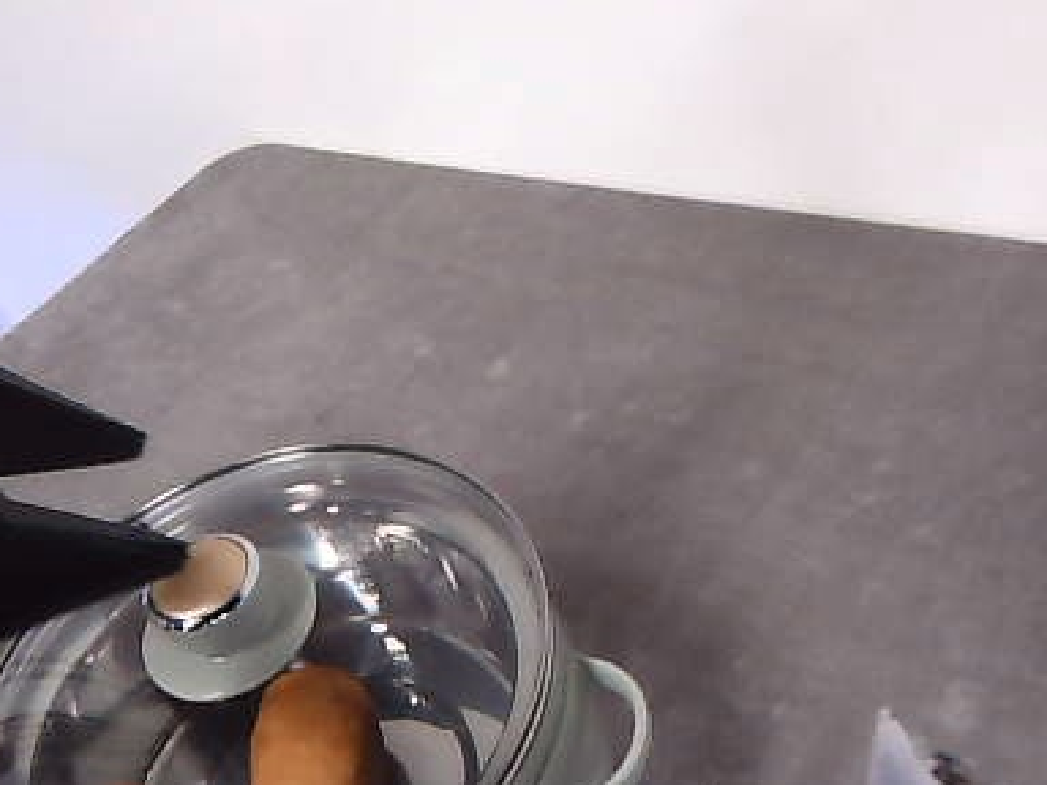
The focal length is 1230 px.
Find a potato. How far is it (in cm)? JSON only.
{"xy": [317, 764], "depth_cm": 48.3}
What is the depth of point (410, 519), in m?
0.53
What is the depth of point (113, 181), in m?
1.28
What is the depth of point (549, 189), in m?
0.93
